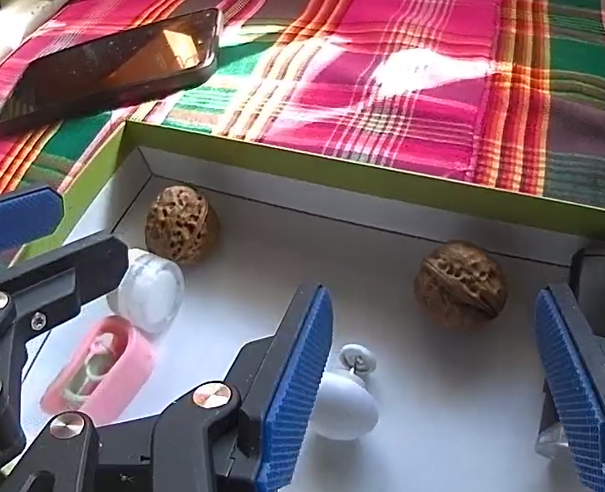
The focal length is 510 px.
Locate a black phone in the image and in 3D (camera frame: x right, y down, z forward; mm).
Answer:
(118,71), at (-117, -99, 287)

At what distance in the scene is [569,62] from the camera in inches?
9.26

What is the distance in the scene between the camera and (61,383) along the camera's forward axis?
16.5 centimetres

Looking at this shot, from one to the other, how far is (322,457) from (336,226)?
0.291ft

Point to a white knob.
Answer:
(342,404)

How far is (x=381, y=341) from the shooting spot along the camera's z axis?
0.171 m

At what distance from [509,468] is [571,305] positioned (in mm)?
68

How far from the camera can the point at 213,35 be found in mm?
287

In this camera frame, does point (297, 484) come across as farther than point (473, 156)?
No

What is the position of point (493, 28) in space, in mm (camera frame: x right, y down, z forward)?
(109, -127, 265)

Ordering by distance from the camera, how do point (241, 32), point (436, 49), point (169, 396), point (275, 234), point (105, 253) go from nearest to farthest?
point (105, 253) → point (169, 396) → point (275, 234) → point (436, 49) → point (241, 32)

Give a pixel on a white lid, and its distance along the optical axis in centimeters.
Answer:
[151,293], 17.6 centimeters

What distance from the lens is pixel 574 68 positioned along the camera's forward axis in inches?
9.11

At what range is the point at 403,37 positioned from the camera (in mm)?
267

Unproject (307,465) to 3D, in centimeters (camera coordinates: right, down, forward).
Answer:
(-0.2, 7.0, 15.3)

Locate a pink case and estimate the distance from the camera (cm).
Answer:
(101,371), 16.9 cm

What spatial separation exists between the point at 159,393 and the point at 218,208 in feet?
0.270

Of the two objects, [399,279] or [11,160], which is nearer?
[399,279]

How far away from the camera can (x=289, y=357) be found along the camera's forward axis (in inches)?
3.84

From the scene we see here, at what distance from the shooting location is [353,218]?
0.195m

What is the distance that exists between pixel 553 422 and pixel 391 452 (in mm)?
50
